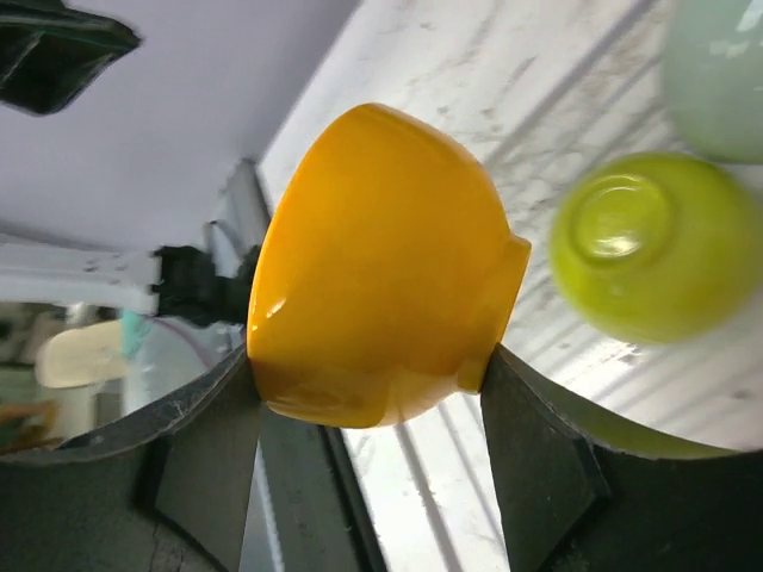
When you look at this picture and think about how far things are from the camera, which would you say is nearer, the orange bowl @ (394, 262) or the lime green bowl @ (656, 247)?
The orange bowl

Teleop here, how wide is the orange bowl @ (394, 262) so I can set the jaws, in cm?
6.8 cm

